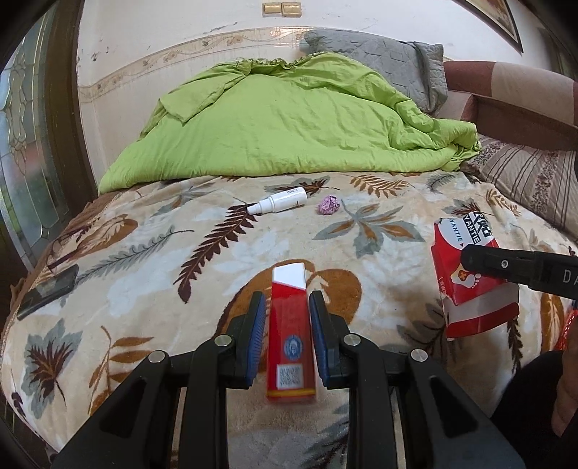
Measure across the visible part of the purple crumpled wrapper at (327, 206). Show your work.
True size ≈ 3.7 cm
Opposite edges: (321, 214), (337, 197)
Size in pixels = √((337 − 321)² + (214 − 197)²) = 23 px
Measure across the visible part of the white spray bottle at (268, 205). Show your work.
True size ≈ 10.1 cm
Opposite edges: (247, 212), (306, 194)
Size in pixels = √((306 − 247)² + (212 − 194)²) = 62 px
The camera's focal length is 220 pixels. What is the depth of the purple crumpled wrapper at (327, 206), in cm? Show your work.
Distance = focal length × true size / size in pixels = 220 × 3.7 / 23 = 35.4 cm
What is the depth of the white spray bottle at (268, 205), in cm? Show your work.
Distance = focal length × true size / size in pixels = 220 × 10.1 / 62 = 35.8 cm
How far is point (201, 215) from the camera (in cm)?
33.0
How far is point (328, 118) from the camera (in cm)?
58.9
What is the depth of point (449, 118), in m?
0.690
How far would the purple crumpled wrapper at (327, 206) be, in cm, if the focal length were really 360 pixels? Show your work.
Distance = focal length × true size / size in pixels = 360 × 3.7 / 23 = 57.9 cm
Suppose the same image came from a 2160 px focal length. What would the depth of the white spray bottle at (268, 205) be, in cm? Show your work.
Distance = focal length × true size / size in pixels = 2160 × 10.1 / 62 = 351.9 cm
